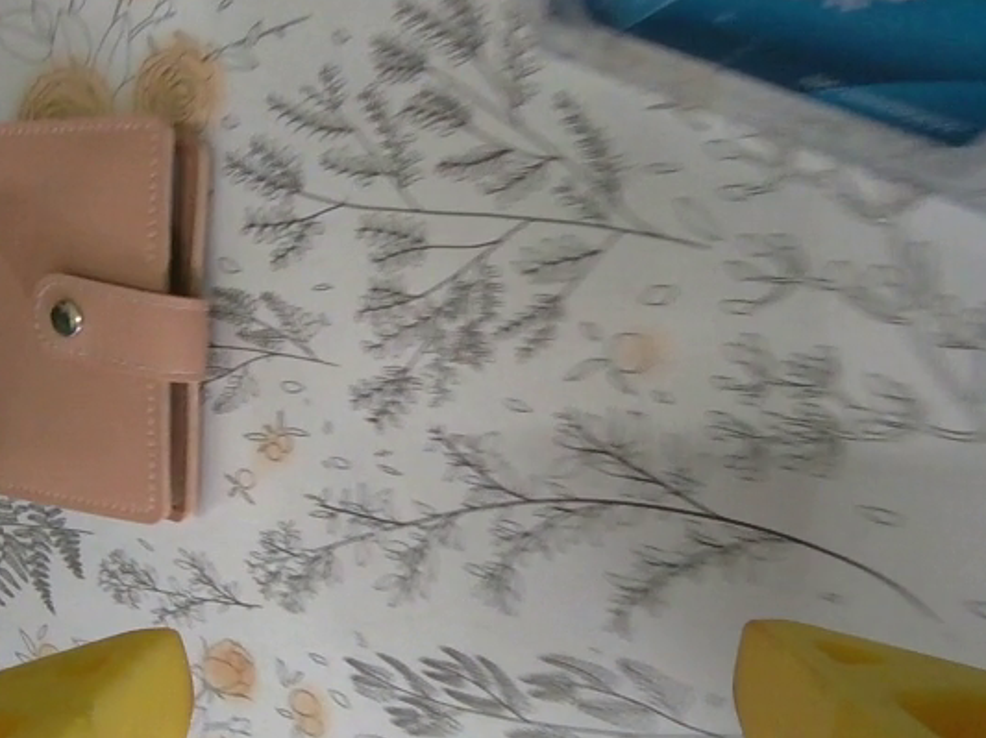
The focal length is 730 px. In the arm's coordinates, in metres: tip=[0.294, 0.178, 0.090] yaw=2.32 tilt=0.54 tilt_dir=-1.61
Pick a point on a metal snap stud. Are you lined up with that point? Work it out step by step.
Metal snap stud: pixel (65, 313)
Spot straight below the gripper: (590, 520)
Gap right in the picture ≈ -0.128 m
Gap up in the picture ≈ 0.050 m
Picture right, in the arm's axes = (cos(yaw), sin(yaw)) = (cos(2.32), sin(2.32)) = (-0.681, 0.732)
Picture up, in the arm's axes = (-sin(yaw), cos(yaw)) = (-0.732, -0.681)
Move = gap right * picture right + gap up * picture up = -0.128 * (-0.681, 0.732) + 0.050 * (-0.732, -0.681) = (0.051, -0.128) m
Goal = tip + move = (0.294, 0.178) + (0.051, -0.128) = (0.345, 0.050) m
Length of the move = sqrt(0.051^2 + (-0.128)^2) = 0.138 m
Lined up (within 0.02 m)? 0.138 >= 0.02, so no
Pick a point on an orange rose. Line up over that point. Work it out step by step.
Orange rose: pixel (230, 668)
Spot straight below the gripper: (590, 520)
Gap right in the picture ≈ -0.104 m
Gap up in the picture ≈ -0.052 m
Picture right, in the arm's axes = (cos(yaw), sin(yaw)) = (cos(2.32), sin(2.32)) = (-0.681, 0.732)
Picture up, in the arm's axes = (-sin(yaw), cos(yaw)) = (-0.732, -0.681)
Move = gap right * picture right + gap up * picture up = -0.104 * (-0.681, 0.732) + (-0.052) * (-0.732, -0.681) = (0.109, -0.041) m
Goal = tip + move = (0.294, 0.178) + (0.109, -0.041) = (0.403, 0.137) m
Length of the move = sqrt(0.109^2 + (-0.041)^2) = 0.116 m
Lined up already (within 0.02 m)? 0.116 >= 0.02, so no
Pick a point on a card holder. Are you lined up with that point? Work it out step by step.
Card holder: pixel (86, 206)
Spot straight below the gripper: (590, 520)
Gap right in the picture ≈ -0.125 m
Gap up in the picture ≈ 0.078 m
Picture right, in the arm's axes = (cos(yaw), sin(yaw)) = (cos(2.32), sin(2.32)) = (-0.681, 0.732)
Picture up, in the arm's axes = (-sin(yaw), cos(yaw)) = (-0.732, -0.681)
Move = gap right * picture right + gap up * picture up = -0.125 * (-0.681, 0.732) + 0.078 * (-0.732, -0.681) = (0.028, -0.145) m
Goal = tip + move = (0.294, 0.178) + (0.028, -0.145) = (0.322, 0.033) m
Length of the move = sqrt(0.028^2 + (-0.145)^2) = 0.148 m
Lined up (within 0.02 m)? 0.148 >= 0.02, so no
